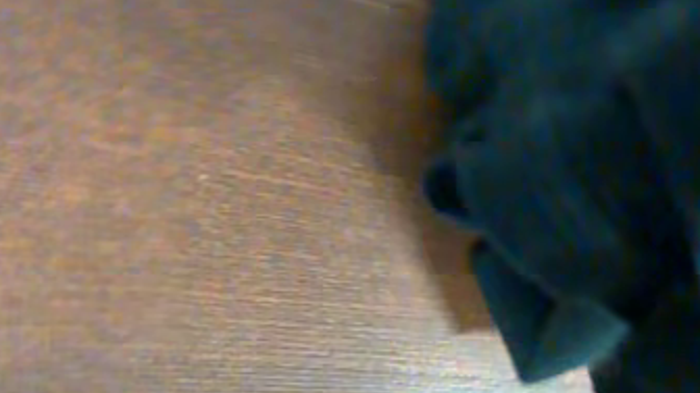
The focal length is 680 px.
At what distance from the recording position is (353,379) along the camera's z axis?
21.4cm

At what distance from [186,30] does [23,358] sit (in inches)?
3.90

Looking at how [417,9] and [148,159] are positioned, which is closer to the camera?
[148,159]

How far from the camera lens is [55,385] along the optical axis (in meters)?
0.181

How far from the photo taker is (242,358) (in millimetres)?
200

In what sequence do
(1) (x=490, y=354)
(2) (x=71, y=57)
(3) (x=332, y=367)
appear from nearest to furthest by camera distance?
1. (2) (x=71, y=57)
2. (3) (x=332, y=367)
3. (1) (x=490, y=354)

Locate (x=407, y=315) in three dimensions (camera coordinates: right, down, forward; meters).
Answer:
(0.019, 0.040, 0.222)

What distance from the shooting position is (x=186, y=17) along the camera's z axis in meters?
0.198

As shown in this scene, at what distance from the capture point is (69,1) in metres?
0.186

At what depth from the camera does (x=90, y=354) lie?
18.4 cm

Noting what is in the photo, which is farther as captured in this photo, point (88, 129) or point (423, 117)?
point (423, 117)

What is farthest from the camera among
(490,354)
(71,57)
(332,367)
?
(490,354)

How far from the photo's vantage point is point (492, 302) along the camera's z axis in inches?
8.66

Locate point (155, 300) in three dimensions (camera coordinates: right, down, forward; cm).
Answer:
(-5.4, 2.9, 19.1)

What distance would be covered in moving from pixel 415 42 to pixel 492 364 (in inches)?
4.50

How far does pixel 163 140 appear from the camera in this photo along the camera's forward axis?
0.194 m

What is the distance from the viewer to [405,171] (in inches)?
8.79

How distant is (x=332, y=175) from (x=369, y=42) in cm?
4.5

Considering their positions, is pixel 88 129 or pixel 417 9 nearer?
pixel 88 129

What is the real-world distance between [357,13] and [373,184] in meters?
0.054

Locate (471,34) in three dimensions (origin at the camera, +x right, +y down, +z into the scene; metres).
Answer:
(0.039, -0.052, 0.220)

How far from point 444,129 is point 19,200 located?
0.425 feet

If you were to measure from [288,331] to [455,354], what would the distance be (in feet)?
0.200
